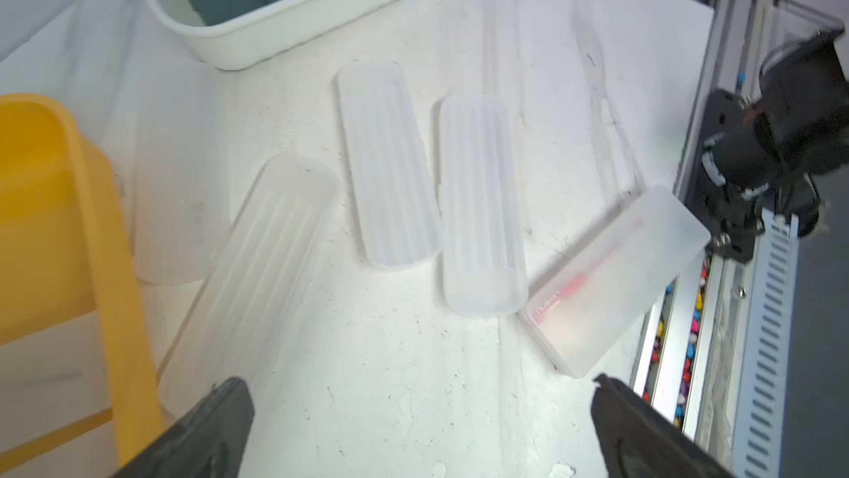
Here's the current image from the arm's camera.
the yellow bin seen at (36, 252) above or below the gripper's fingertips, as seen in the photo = above
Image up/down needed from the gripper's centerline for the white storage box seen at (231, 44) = up
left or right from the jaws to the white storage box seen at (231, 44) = left
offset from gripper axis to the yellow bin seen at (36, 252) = 340 mm left, then 84 mm down
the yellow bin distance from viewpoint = 300 mm
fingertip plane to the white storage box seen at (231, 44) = 313 mm
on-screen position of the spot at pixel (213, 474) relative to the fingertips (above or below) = below
